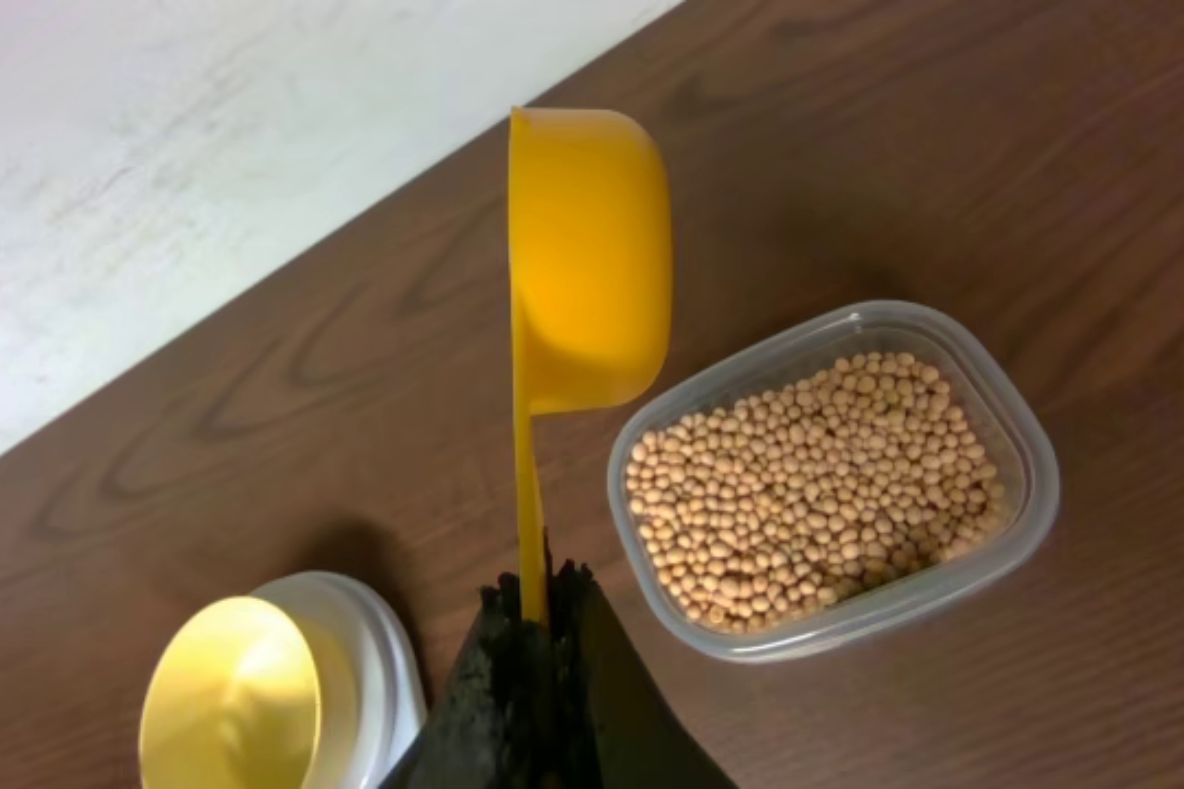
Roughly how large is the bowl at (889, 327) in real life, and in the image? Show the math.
True span ≈ 15.9 cm
Opposite edges: (634, 567), (1023, 400)
Span in pixels = sqrt((1023 - 634)^2 + (567 - 400)^2) = 423 px
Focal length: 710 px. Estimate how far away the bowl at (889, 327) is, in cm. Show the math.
Distance = focal length * true span / span in pixels = 710 * 15.9 / 423 = 26.7 cm
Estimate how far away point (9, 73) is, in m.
0.398
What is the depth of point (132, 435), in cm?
59.2
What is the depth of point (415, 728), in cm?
37.4
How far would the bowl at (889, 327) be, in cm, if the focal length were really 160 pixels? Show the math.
Distance = focal length * true span / span in pixels = 160 * 15.9 / 423 = 6.0 cm
